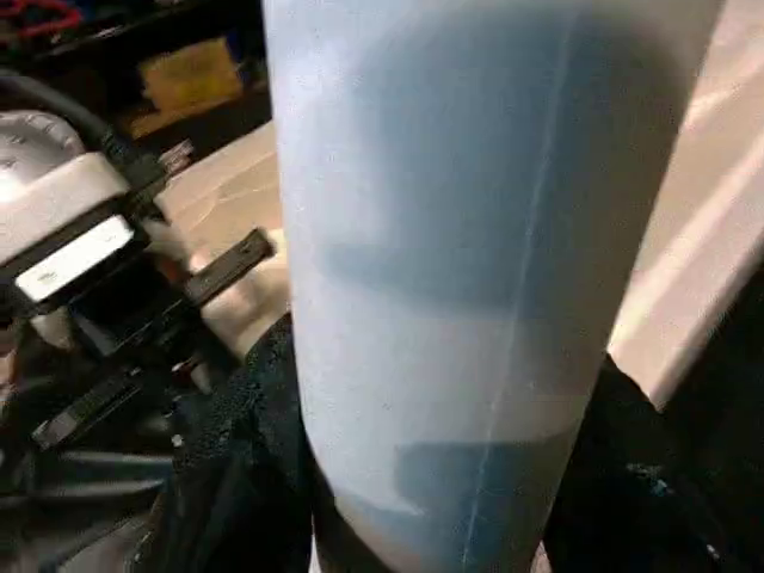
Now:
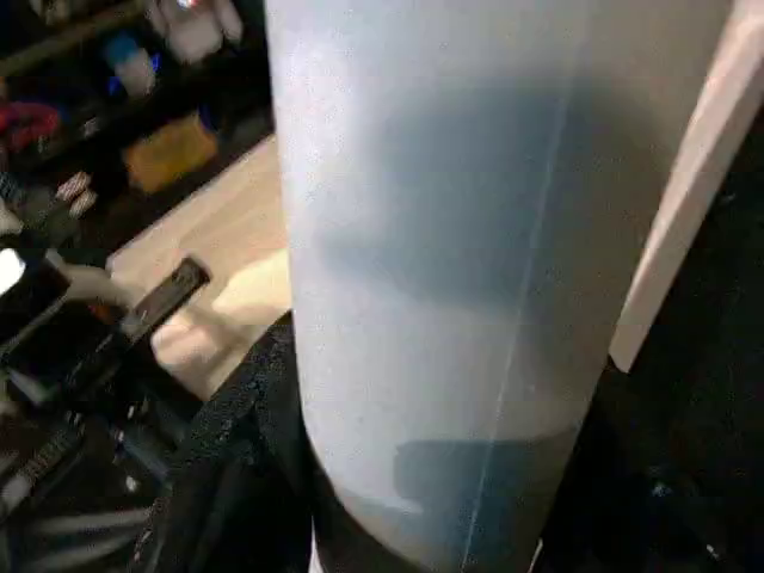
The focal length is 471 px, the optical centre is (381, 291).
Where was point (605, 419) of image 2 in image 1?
on the gripper
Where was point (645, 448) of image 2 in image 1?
on the gripper
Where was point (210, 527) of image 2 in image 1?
on the gripper
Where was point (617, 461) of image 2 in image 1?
on the gripper
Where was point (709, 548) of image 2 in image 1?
on the gripper
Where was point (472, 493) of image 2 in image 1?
on the gripper
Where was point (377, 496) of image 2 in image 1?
moved
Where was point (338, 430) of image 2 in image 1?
on the gripper
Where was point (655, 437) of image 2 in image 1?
on the gripper
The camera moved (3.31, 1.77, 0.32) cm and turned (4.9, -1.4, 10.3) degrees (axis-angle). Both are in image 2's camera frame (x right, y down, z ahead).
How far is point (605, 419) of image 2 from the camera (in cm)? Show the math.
Same point in image 1: it moves with the camera, so can't triangulate
Estimated depth ~ 7.1 cm
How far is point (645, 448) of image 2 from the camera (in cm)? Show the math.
Same point in image 1: it moves with the camera, so can't triangulate
Estimated depth ~ 6.5 cm
